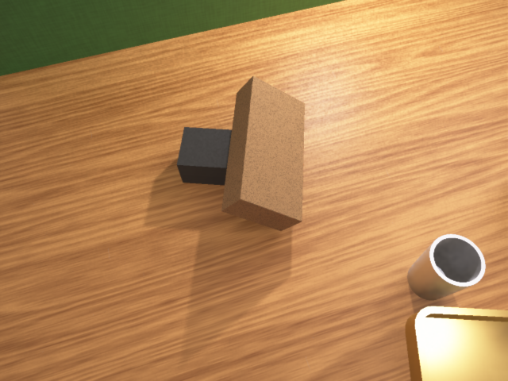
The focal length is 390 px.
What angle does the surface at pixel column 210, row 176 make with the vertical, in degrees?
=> 0°
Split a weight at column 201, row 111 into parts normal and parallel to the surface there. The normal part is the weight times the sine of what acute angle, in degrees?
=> 90°
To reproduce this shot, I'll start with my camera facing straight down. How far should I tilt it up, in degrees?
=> 28°
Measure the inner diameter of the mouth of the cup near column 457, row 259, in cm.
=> 4.7 centimeters
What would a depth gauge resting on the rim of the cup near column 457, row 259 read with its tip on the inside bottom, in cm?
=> 7.4 centimeters
